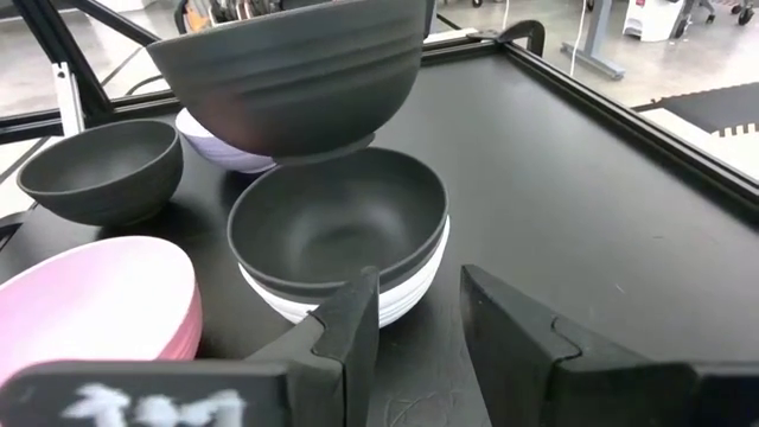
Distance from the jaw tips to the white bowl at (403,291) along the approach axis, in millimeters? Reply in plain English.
Roughly 101 millimetres ahead of the tips.
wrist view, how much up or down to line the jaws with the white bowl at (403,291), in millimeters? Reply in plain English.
The white bowl at (403,291) is 65 millimetres down.
